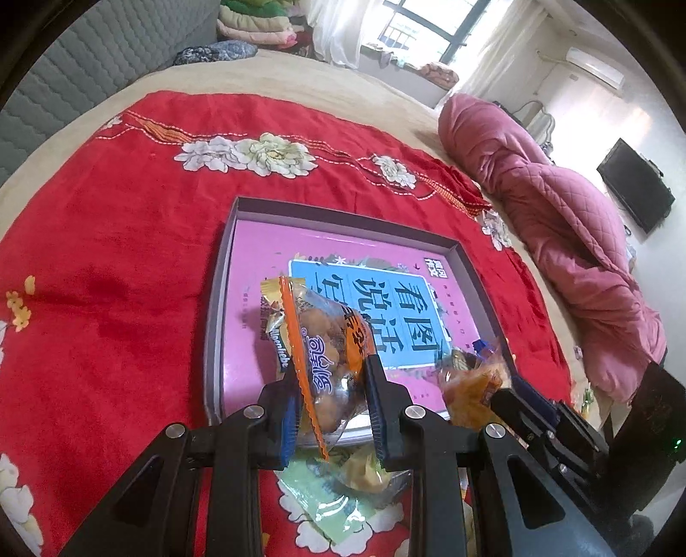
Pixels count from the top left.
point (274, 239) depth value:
26.2 cm.
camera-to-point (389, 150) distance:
49.7 cm.
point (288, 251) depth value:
26.0 cm.
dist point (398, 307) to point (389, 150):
39.5 cm.
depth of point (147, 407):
13.4 cm.
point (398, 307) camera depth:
27.0 cm.
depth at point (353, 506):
14.7 cm.
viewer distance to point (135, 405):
13.0 cm.
